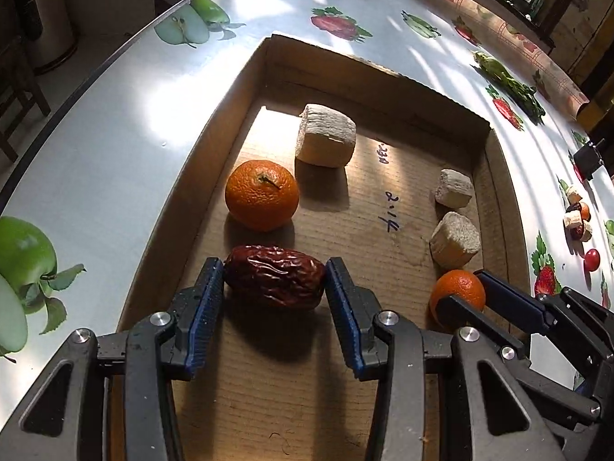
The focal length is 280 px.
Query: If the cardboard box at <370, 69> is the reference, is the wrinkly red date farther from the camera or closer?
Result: closer
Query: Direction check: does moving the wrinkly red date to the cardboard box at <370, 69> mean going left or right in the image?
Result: right
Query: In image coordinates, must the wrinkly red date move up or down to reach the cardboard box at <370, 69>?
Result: up
